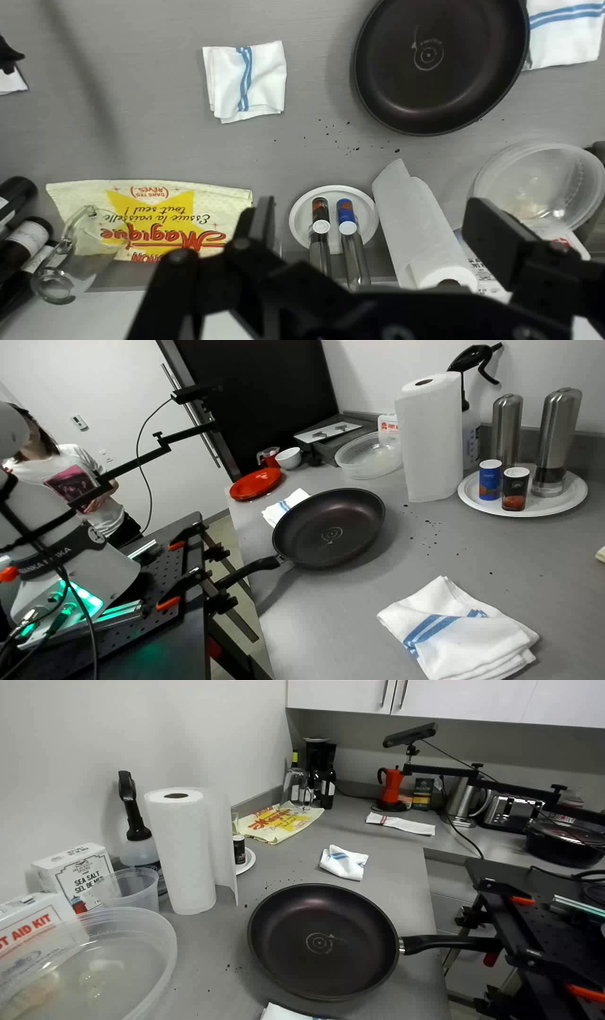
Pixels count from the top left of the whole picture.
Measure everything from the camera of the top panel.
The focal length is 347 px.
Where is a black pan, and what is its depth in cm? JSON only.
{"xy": [441, 61], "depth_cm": 67.9}
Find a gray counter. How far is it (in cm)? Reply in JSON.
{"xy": [166, 141], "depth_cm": 79.7}
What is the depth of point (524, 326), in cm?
7.5
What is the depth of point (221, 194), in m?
0.852
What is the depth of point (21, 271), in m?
0.858
